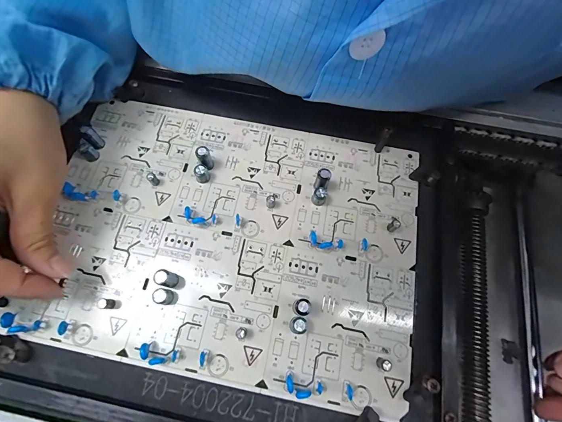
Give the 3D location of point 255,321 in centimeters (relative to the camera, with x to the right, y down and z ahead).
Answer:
(-1.7, 7.3, 21.5)

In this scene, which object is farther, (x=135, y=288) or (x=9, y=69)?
(x=135, y=288)

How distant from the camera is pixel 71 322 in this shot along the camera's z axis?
0.210 metres

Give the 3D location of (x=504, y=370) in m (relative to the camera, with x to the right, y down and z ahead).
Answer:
(0.216, 0.154, 0.317)

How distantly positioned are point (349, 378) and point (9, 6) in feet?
0.996

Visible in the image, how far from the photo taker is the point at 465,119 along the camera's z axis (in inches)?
10.57

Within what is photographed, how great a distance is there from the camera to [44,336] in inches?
8.18

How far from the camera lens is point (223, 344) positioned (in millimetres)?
210

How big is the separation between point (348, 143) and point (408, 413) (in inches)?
7.47

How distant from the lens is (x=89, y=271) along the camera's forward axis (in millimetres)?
221

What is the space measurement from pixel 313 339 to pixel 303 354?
11 millimetres

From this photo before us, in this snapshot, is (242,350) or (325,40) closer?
(325,40)

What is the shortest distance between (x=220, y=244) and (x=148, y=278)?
5.3 cm

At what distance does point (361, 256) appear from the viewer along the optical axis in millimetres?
230

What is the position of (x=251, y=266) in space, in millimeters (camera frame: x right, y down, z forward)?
(-21, 39, 226)

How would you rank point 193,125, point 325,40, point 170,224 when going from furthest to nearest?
point 193,125, point 170,224, point 325,40

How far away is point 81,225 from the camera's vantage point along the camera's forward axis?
23.1 cm

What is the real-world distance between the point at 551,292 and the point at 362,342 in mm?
263

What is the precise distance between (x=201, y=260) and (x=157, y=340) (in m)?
0.057

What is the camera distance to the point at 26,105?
7.23 inches

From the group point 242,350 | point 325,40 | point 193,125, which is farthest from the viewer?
point 193,125

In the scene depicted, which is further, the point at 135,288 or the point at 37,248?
the point at 135,288

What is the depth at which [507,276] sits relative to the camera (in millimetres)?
325
